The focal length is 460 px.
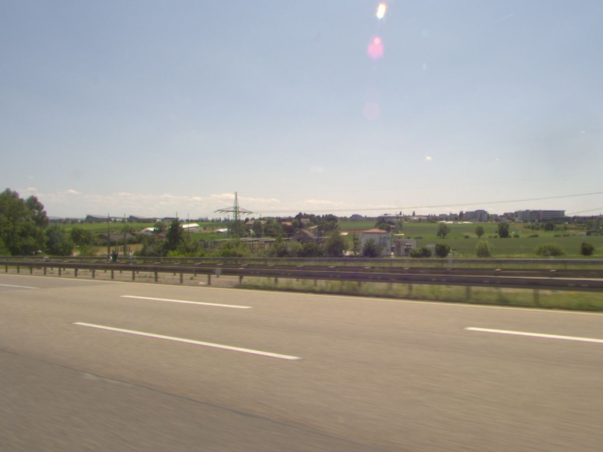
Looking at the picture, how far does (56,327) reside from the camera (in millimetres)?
9385

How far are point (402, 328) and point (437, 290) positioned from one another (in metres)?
6.60

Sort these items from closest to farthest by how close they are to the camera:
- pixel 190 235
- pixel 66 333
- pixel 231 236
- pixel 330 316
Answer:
pixel 66 333 < pixel 330 316 < pixel 231 236 < pixel 190 235

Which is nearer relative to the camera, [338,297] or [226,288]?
[338,297]

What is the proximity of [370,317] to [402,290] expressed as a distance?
550 cm

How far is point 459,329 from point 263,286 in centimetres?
1078

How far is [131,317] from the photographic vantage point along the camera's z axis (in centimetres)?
1064

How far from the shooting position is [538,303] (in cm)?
1222

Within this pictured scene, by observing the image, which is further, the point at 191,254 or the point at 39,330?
the point at 191,254

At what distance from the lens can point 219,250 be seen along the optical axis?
47.4 meters

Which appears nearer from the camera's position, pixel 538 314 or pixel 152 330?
pixel 152 330

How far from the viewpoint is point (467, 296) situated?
13.4m

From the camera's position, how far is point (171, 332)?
868cm

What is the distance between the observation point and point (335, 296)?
15.3 meters

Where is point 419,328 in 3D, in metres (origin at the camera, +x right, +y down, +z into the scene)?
(2.32, 1.94, 8.70)

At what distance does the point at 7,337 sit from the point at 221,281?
15.1 meters

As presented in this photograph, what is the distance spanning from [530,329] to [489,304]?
409 centimetres

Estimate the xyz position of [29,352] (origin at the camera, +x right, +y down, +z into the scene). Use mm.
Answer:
(-3905, 1768, 7110)

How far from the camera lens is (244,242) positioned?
160 feet

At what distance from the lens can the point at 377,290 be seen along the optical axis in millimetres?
15490

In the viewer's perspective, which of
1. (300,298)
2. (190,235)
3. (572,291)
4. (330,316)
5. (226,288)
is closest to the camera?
(330,316)

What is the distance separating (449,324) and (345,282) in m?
7.61

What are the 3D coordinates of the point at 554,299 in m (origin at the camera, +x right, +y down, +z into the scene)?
(7.15, 1.98, 12.09)
